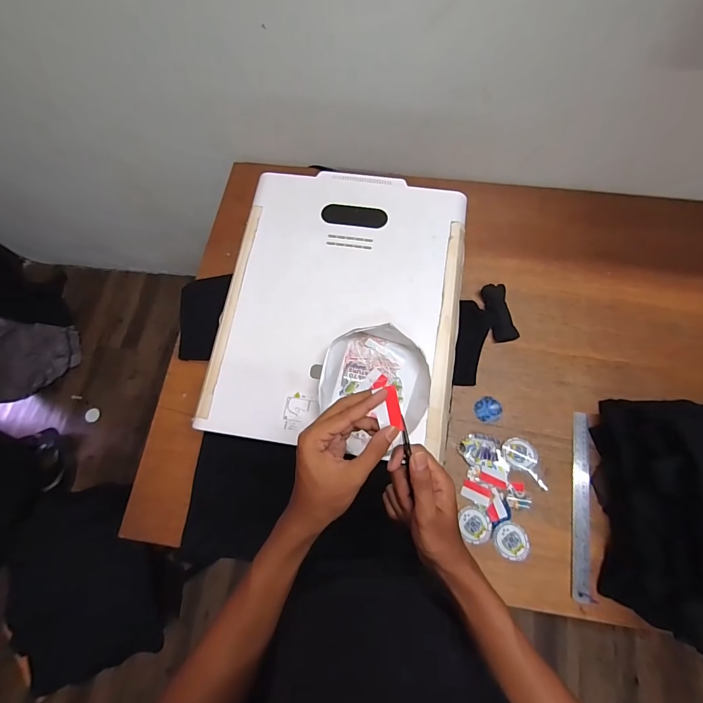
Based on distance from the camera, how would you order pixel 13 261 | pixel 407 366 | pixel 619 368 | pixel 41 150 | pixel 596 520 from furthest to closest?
pixel 13 261 > pixel 41 150 > pixel 619 368 > pixel 596 520 > pixel 407 366

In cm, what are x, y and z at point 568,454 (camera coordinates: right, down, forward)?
(41.5, 19.7, 70.6)

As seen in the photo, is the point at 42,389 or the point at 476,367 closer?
the point at 476,367

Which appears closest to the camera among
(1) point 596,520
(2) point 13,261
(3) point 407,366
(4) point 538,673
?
(4) point 538,673

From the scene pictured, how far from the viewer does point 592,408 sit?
736 millimetres

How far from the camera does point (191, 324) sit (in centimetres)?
81.9

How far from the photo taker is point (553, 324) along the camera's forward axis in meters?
0.780

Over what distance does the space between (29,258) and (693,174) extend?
2.602 m

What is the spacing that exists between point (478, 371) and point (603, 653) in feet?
4.175

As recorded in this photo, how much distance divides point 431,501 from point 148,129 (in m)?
2.067

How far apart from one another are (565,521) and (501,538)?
125 millimetres

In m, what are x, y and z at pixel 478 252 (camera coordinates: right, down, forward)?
(0.296, -0.231, 0.859)

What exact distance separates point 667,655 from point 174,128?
2916 millimetres

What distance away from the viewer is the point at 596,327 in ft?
2.547

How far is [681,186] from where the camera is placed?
918 mm

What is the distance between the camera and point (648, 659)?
4.149 feet

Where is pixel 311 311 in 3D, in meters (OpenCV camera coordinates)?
(-0.069, -0.069, 0.638)

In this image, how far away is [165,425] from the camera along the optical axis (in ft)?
2.459

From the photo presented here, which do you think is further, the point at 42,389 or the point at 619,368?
the point at 42,389

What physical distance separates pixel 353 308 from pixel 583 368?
1.654ft

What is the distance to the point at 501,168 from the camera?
1.055m

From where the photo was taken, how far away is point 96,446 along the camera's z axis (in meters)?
1.543

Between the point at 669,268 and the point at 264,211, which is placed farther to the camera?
the point at 669,268
